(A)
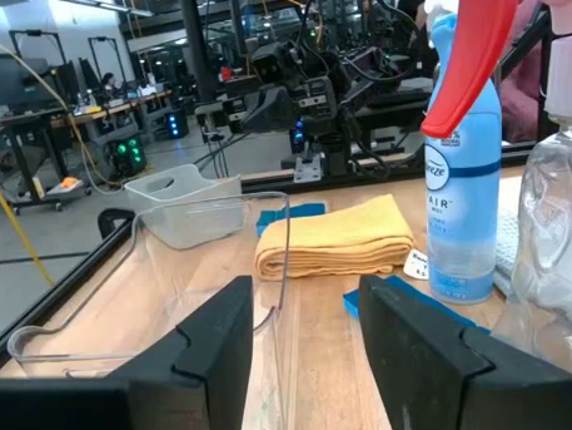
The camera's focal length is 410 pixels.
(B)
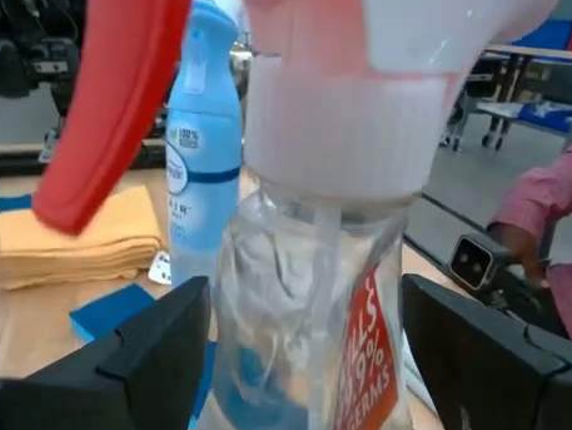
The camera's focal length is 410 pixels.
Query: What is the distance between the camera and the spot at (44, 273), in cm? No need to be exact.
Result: Estimated at 37 centimeters.
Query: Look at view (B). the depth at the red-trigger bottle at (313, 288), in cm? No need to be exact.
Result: Looks like 9 centimeters.
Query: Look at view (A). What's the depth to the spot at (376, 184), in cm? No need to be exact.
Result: Depth: 74 centimeters.
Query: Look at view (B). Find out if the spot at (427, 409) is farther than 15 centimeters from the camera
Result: yep
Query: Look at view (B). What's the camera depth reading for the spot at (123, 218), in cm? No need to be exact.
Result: Roughly 43 centimeters from the viewpoint.
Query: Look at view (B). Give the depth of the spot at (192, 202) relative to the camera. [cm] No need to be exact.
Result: 31 centimeters.
